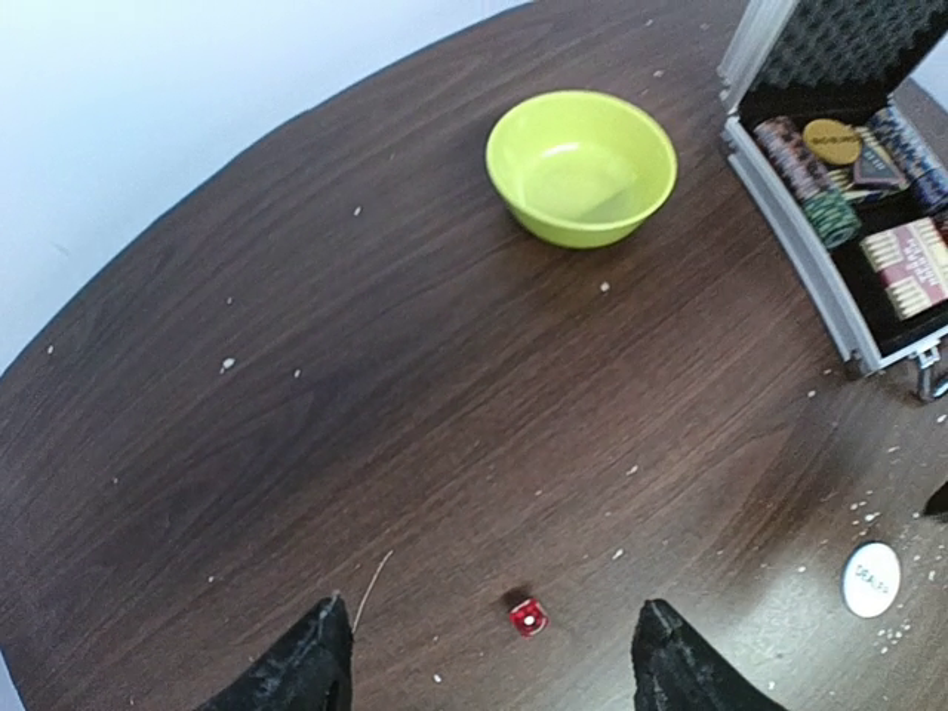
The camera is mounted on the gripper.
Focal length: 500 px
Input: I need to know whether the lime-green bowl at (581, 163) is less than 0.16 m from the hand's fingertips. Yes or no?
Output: No.
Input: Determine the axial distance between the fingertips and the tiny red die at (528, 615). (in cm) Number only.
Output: 10.4
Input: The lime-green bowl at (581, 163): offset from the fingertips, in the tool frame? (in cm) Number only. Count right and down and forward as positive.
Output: 6.1, -8.5, 28.5
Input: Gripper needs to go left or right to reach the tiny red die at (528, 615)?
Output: right
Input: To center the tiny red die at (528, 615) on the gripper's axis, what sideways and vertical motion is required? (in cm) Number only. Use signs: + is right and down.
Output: 2.0, 13.1
